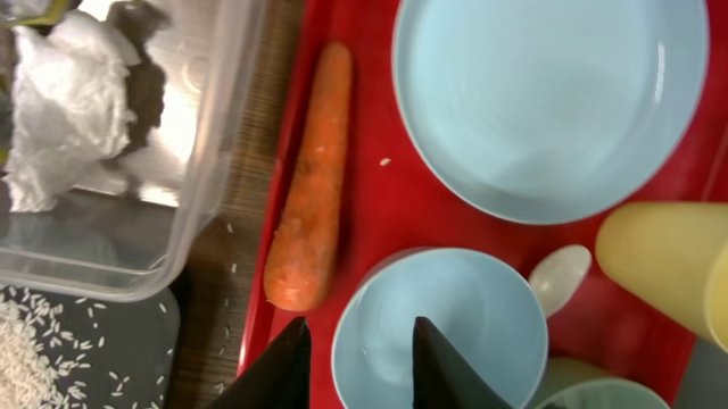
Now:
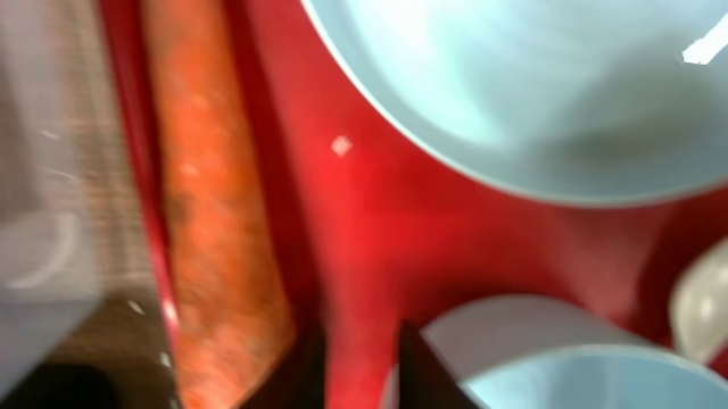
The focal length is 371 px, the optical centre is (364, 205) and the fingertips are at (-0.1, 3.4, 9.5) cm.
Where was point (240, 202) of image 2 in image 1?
[338, 173]
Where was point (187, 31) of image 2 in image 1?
[337, 86]
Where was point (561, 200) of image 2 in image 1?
[489, 212]
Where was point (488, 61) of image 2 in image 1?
[468, 140]
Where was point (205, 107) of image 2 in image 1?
[336, 123]
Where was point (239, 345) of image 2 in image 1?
[317, 246]
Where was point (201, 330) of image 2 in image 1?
[300, 233]
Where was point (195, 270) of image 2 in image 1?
[307, 201]
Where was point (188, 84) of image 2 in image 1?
[331, 110]
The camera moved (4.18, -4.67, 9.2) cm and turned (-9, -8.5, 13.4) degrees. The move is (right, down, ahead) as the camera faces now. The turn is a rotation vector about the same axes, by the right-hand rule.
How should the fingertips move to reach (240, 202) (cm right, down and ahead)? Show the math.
Same point in image 1: (338, 173)
Lens distortion: small
With the camera's turn undone = (338, 173) rotated by (9, 8.5, -13.4) degrees = (379, 114)
Disparity in x = 379 - 240 = 139 px
Pixels from centre = 379 - 364 = 15 px
Depth = (focal length × move right - pixels from centre × move ahead) / disparity = (371 × 4.18 - 15 × 9.2) / 139 = (1550.78 - 138) / 139 = 1412.78 / 139 = 10.2 cm
Right of the camera = (x - centre x) × depth / focal length = (240 - 364) × 10.2 / 371 = -3.4 cm
Down from the camera = (y - centre y) × depth / focal length = (202 - 205) × 10.2 / 371 = -0.1 cm
Offset = (right, down, depth) - fingertips = (-3.4, -0.1, 10.2) - (-0.1, 3.4, 9.5) = (-3.3, -3.5, 0.7) cm
Is that point where the fingertips would close? no
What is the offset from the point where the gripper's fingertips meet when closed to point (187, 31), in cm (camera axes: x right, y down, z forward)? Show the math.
Same point in image 1: (337, 86)
Lens distortion: small
With the camera's turn undone = (337, 86) rotated by (9, 8.5, -13.4) degrees = (356, 23)
Disparity in x = 356 - 187 = 169 px
Pixels from centre = 356 - 364 = -8 px
Depth = (focal length × move right - pixels from centre × move ahead) / disparity = (371 × 4.18 - (-8) × 9.2) / 169 = (1550.78 - (-73.6)) / 169 = 1624.38 / 169 = 9.6 cm
Right of the camera ≈ -4.7 cm
Down from the camera ≈ -4.6 cm
Offset = (right, down, depth) - fingertips = (-4.7, -4.6, 9.6) - (-0.1, 3.4, 9.5) = (-4.6, -8.0, 0.1) cm
Is that point where the fingertips would close? no
